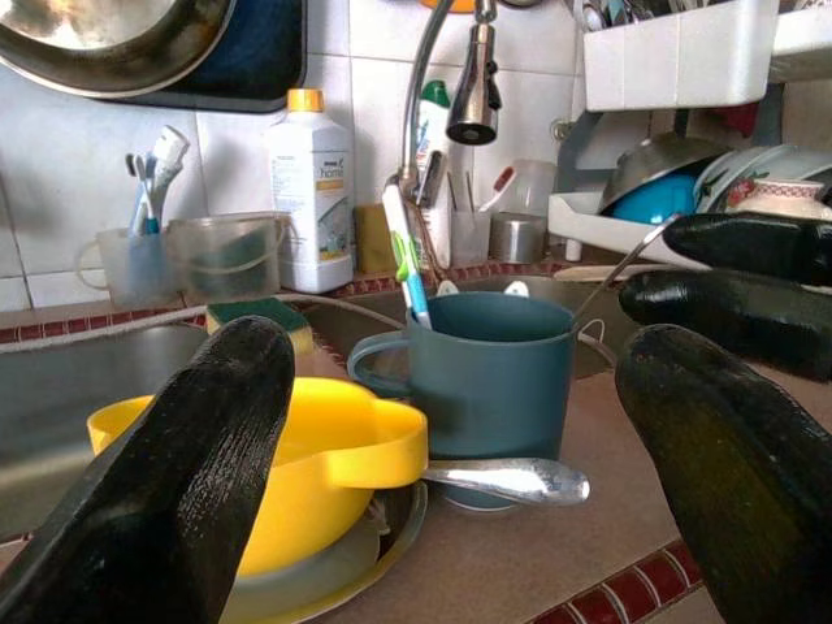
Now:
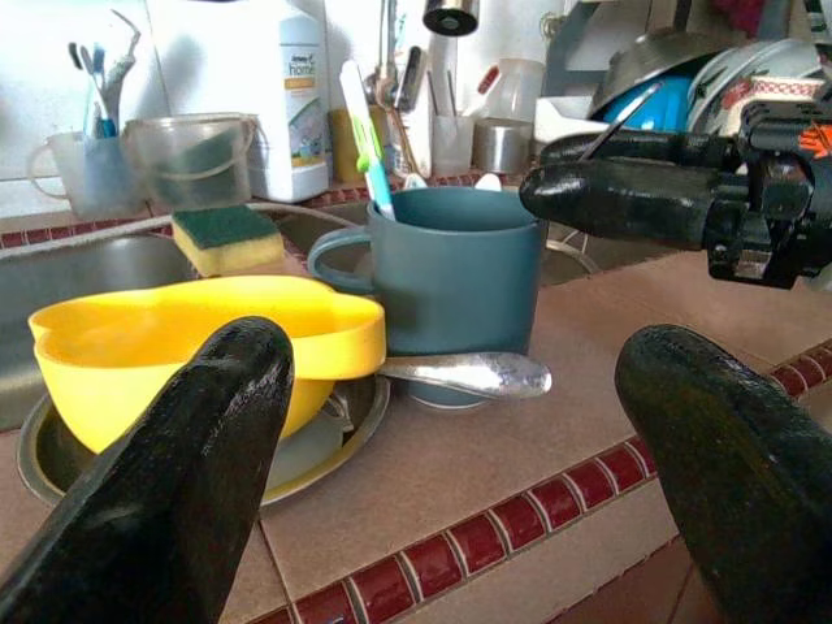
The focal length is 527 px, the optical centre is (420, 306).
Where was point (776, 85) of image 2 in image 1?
[778, 187]
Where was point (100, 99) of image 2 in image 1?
[148, 200]
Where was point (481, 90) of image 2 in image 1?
[497, 187]
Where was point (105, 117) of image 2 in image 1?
[151, 216]
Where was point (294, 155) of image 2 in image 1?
[322, 249]
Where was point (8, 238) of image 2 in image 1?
[50, 327]
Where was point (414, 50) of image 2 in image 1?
[435, 154]
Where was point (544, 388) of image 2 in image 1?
[581, 495]
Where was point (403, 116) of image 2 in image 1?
[424, 212]
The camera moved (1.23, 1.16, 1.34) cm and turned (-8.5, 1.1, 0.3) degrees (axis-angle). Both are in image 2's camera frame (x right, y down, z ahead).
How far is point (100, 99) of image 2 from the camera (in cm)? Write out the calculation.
Same point in image 1: (148, 200)
Lens distortion: small
Corrected for the turn = (148, 200) rotated by (8.5, -1.1, -0.3) degrees = (122, 115)
Disparity in x = 122 - 100 = 22 px
Pixels from centre = 122 - 420 = -298 px
Depth = (focal length · move right - pixels from centre · move ahead) / disparity = (527 · 1.23 - (-298) · 1.34) / 22 = (648.21 - (-399.32)) / 22 = 1047.53 / 22 = 47.6 cm
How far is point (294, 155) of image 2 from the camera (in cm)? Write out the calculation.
Same point in image 1: (322, 249)
Lens distortion: small
Corrected for the turn = (322, 249) rotated by (8.5, -1.1, -0.3) degrees = (308, 168)
Disparity in x = 308 - 294 = 14 px
Pixels from centre = 308 - 420 = -112 px
Depth = (focal length · move right - pixels from centre · move ahead) / disparity = (527 · 1.23 - (-112) · 1.34) / 14 = (648.21 - (-150.08)) / 14 = 798.29 / 14 = 57.0 cm
